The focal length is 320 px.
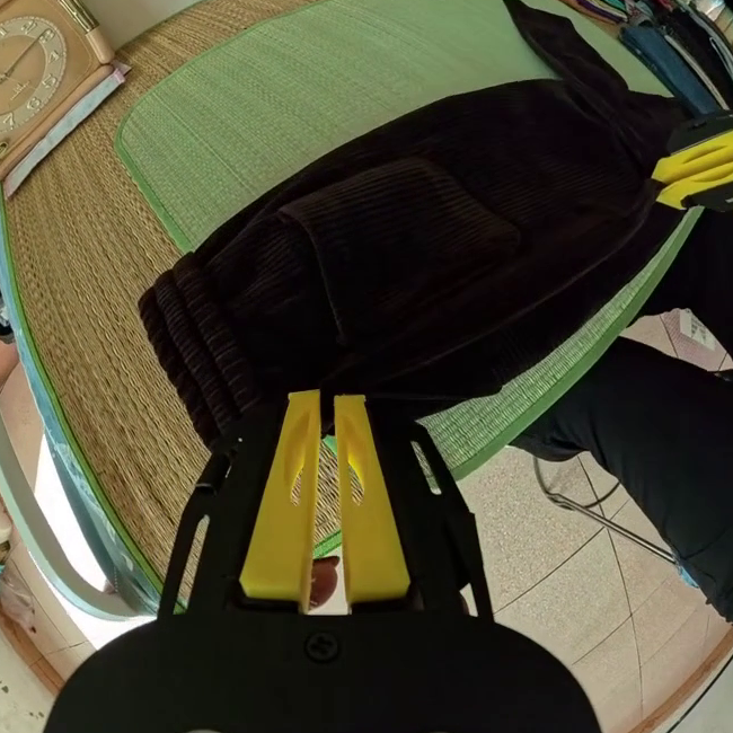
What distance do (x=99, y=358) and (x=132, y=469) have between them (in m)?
0.16

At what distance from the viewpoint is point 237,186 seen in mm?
365

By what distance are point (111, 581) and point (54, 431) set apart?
0.802ft

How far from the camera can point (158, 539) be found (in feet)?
1.03

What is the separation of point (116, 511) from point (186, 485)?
133 millimetres

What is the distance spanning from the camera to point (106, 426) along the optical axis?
0.33 m

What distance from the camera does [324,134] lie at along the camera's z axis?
14.74 inches

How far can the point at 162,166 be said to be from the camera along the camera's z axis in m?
0.36

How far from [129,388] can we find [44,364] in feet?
0.63

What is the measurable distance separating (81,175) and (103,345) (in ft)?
1.16

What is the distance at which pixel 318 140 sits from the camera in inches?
14.70

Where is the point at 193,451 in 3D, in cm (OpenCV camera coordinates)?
(-20.6, 9.8, 33.2)

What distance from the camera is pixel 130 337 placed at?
13.48 inches

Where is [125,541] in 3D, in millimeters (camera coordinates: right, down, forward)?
(-322, 229, 302)

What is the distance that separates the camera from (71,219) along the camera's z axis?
0.36 metres

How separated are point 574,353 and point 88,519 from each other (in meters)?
0.69

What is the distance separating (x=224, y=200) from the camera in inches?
14.28

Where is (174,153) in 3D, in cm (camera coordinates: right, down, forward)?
(-27.3, -33.4, 36.7)
